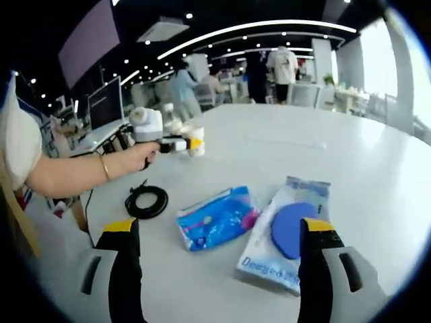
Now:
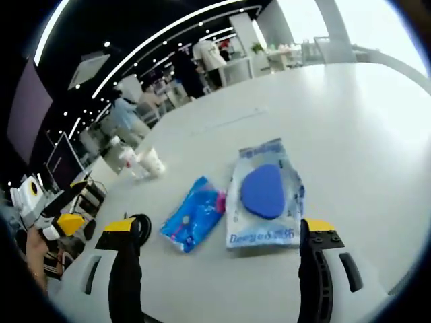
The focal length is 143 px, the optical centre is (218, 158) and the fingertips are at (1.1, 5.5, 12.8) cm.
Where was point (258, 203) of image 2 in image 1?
[285, 238]
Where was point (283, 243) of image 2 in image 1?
[290, 286]
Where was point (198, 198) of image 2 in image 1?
[230, 204]
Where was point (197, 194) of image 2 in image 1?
[231, 200]
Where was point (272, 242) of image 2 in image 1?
[280, 282]
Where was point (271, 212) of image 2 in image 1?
[293, 252]
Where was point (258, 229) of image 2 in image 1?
[273, 263]
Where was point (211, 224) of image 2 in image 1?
[230, 236]
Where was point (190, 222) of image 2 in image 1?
[211, 224]
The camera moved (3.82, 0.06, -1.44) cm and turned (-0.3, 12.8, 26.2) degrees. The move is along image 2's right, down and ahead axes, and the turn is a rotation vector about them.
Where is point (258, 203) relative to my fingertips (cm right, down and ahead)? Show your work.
Same point in image 1: (285, 238)
Lens distortion: too large to triangulate
Depth ≈ 20.6 cm
Right of the camera ≈ 6.2 cm
Down from the camera ≈ 6.9 cm
Offset = (right, down, depth) − fingertips = (6.2, 6.9, 20.6) − (1.1, 5.5, 12.8) = (5.1, 1.4, 7.8) cm
Would closing now pinch that exact spot? no
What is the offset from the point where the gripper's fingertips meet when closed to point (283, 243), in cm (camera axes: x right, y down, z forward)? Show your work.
Same point in image 1: (290, 286)
Lens distortion: too large to triangulate
Depth ≈ 13.7 cm
Right of the camera ≈ 7.9 cm
Down from the camera ≈ 10.2 cm
Offset = (right, down, depth) − fingertips = (7.9, 10.2, 13.7) − (1.1, 5.5, 12.8) = (6.8, 4.7, 0.9) cm
Would closing now pinch that exact spot? no
